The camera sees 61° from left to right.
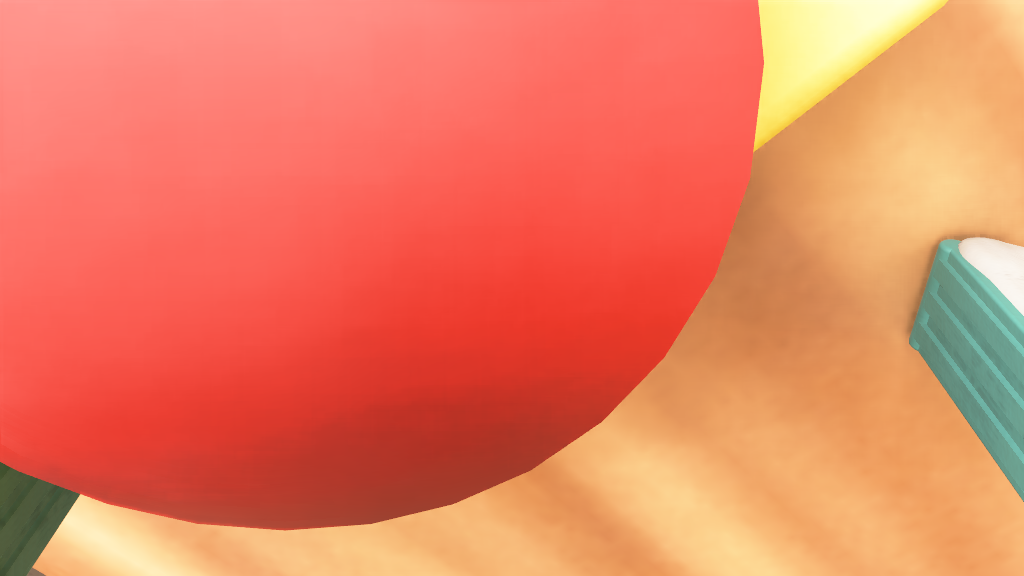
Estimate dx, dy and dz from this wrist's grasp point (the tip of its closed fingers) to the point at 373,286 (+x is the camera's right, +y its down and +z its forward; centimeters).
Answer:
(-0.9, 0.2, -8.8)

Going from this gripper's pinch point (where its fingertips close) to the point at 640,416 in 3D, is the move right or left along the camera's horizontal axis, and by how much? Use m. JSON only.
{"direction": "right", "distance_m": 0.019}

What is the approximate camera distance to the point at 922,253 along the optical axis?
0.128 meters

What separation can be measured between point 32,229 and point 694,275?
3.5cm

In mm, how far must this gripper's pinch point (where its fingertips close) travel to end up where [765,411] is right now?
48

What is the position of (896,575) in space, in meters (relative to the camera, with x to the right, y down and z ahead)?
(0.073, 0.054, 0.164)

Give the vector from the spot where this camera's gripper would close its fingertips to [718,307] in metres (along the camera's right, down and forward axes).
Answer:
(0.030, 0.005, 0.002)

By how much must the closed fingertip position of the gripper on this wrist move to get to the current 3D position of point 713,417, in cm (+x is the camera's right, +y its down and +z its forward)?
(3.2, 2.4, 1.3)

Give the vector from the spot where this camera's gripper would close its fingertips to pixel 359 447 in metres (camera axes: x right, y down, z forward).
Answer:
(-0.011, 0.011, -0.081)

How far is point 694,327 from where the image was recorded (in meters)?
0.136

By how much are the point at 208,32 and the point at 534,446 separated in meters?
0.032

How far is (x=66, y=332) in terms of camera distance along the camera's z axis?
0.046 metres

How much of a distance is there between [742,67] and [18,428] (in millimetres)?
46

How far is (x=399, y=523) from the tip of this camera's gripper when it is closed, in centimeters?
5.9

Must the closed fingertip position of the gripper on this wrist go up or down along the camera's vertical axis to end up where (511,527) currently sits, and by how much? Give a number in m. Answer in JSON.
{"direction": "down", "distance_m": 0.046}

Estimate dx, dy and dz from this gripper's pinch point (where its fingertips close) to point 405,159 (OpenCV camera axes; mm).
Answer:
(-7, -4, -92)

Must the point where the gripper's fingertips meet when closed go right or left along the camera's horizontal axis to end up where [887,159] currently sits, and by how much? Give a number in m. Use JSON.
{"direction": "right", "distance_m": 0.050}

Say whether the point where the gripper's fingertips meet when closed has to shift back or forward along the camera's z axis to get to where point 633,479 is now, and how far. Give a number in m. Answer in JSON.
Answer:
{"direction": "forward", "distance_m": 0.021}

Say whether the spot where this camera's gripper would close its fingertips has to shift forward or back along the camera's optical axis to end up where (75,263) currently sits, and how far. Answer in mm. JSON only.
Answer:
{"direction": "back", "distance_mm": 89}

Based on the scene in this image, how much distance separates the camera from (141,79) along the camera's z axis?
0.127ft
